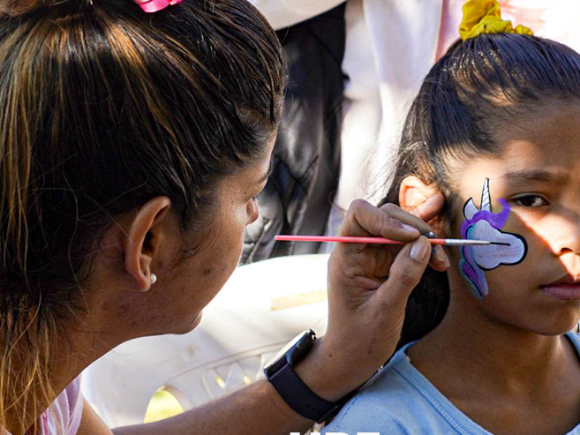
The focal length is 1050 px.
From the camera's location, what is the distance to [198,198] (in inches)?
49.3

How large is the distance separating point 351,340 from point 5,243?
1.82 ft

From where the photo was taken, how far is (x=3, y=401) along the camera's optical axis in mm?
1236

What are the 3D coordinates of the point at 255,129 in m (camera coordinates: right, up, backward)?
(-0.04, 0.11, -1.29)

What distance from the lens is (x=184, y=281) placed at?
1.30 metres

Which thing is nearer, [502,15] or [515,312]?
[515,312]

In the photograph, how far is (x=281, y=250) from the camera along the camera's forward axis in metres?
2.28

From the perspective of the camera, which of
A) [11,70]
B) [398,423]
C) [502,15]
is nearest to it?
[11,70]

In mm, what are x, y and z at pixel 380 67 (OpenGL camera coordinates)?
(181, 301, -2103)

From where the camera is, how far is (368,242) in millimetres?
1476

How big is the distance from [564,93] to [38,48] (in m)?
0.79

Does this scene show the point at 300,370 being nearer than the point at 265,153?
No

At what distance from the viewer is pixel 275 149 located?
2.19m

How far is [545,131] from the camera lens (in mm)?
1517

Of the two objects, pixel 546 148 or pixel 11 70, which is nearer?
pixel 11 70

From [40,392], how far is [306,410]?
1.47ft

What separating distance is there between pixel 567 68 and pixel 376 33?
24.2 inches

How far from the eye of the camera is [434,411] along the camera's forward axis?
1.51 metres

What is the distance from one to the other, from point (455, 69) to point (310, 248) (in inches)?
28.9

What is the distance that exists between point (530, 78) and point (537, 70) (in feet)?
0.07

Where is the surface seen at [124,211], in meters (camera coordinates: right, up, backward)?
(-0.19, 0.01, -1.21)

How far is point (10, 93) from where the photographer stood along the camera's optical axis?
1.15 meters

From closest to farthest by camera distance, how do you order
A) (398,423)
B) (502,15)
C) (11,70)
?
(11,70) → (398,423) → (502,15)
